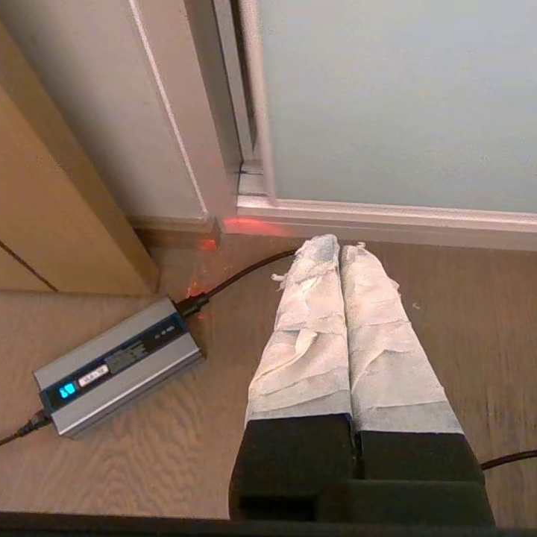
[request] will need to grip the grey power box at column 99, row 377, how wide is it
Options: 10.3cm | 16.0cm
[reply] 10.3cm
